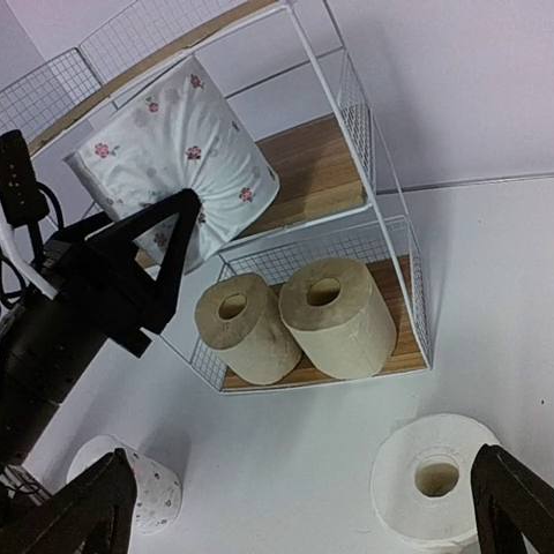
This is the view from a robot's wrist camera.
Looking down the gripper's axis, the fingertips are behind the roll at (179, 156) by 17.2 cm.
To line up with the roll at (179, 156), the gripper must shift left.
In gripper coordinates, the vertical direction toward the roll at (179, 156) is up.
